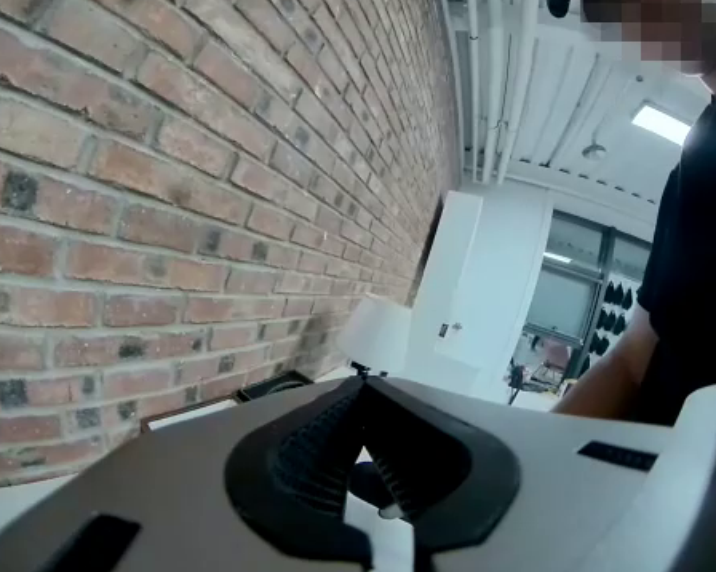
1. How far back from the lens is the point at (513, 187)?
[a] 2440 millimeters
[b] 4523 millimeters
[a] 2440 millimeters
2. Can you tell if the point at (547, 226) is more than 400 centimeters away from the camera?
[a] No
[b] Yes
[a] No
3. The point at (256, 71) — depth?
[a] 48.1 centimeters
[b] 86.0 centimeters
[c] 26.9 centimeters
[c] 26.9 centimeters
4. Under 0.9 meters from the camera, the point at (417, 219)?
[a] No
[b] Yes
[a] No
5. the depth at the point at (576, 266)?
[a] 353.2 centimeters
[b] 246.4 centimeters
[b] 246.4 centimeters
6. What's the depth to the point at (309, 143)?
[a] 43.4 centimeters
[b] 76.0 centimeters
[a] 43.4 centimeters
